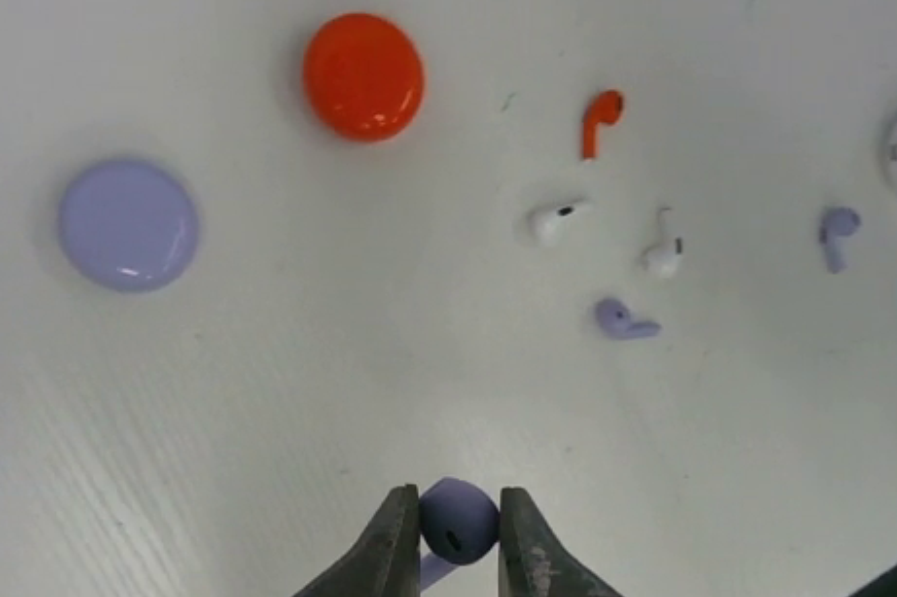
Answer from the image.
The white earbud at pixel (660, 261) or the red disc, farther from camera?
The white earbud
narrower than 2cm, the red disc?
No
